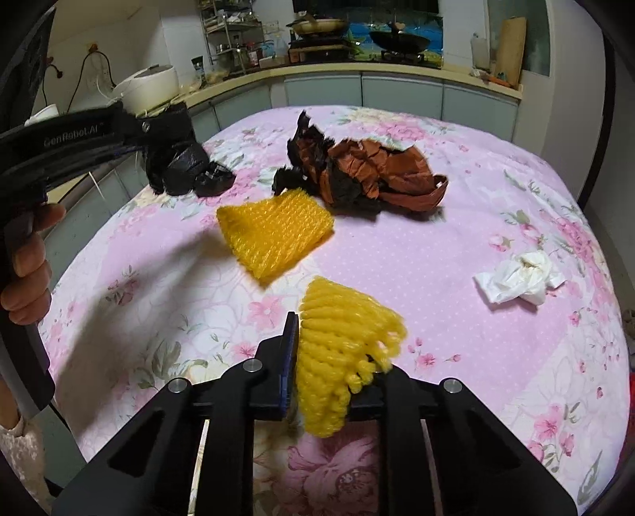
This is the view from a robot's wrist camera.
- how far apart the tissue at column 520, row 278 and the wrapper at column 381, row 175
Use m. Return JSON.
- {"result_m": 0.131}
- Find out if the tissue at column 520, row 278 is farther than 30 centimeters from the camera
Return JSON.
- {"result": false}
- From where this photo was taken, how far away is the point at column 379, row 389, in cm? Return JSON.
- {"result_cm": 7.2}
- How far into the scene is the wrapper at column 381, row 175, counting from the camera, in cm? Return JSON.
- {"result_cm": 17.9}
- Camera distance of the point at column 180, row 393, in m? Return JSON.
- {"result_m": 0.061}
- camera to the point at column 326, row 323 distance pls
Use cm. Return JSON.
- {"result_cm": 9.1}
